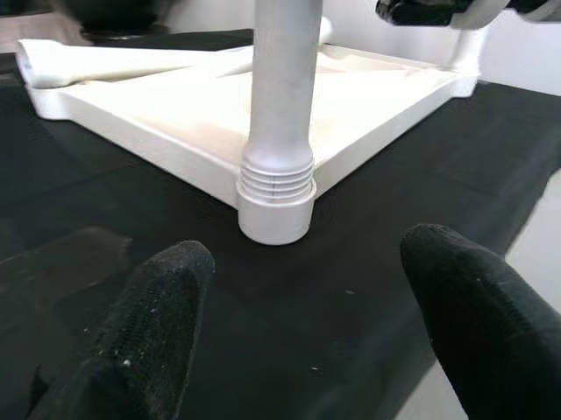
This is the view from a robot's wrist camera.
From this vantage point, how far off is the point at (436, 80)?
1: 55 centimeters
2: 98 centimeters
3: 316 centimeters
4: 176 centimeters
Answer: 1
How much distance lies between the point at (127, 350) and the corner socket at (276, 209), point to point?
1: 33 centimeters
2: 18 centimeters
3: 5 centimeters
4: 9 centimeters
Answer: 2
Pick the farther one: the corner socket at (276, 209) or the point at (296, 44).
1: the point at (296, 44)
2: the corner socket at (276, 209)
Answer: 2
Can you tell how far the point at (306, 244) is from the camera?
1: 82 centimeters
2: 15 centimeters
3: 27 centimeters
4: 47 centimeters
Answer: 3
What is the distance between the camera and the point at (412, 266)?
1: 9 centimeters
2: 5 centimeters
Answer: 1
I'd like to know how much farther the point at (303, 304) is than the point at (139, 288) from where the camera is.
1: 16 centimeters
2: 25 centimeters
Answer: 1
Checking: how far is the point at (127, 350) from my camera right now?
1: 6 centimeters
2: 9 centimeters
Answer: 1
